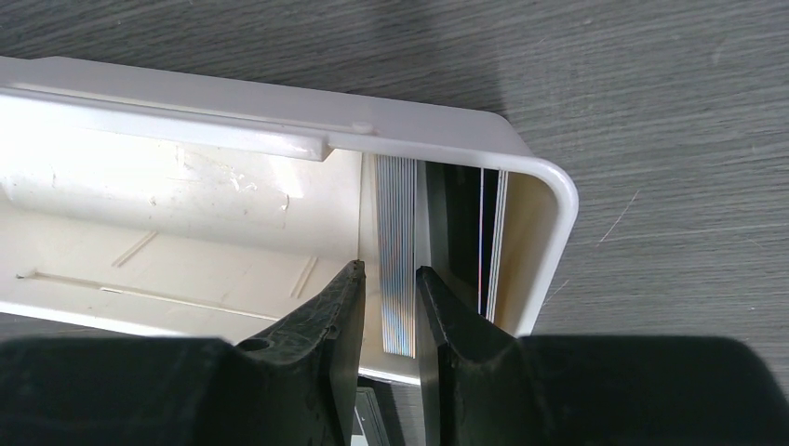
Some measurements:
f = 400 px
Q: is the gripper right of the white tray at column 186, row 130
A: yes
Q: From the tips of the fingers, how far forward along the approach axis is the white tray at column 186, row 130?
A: about 0.3 inches
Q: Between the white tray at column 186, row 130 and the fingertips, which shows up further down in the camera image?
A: the fingertips
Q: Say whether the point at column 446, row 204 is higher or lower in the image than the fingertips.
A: higher
